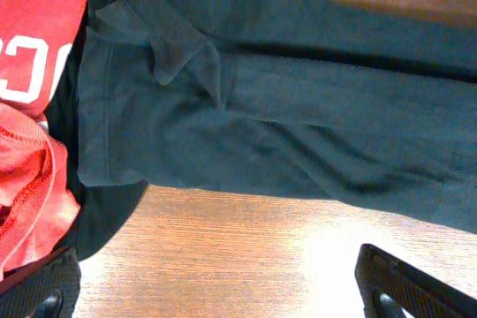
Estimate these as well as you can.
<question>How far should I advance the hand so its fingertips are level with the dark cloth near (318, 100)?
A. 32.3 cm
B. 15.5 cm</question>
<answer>B</answer>
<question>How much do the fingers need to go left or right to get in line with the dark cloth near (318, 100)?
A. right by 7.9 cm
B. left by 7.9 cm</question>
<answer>A</answer>
